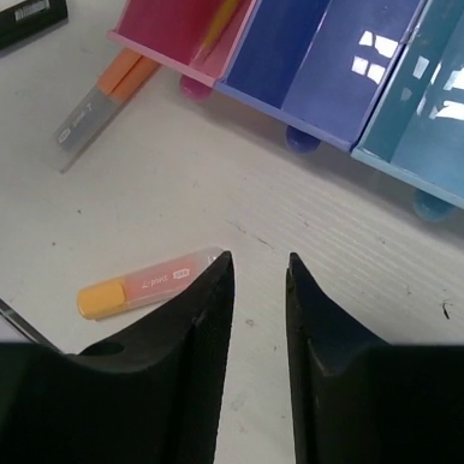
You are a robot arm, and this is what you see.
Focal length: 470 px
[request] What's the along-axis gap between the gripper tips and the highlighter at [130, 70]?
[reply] Still 19.2 centimetres.
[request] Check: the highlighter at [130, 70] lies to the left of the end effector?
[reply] yes
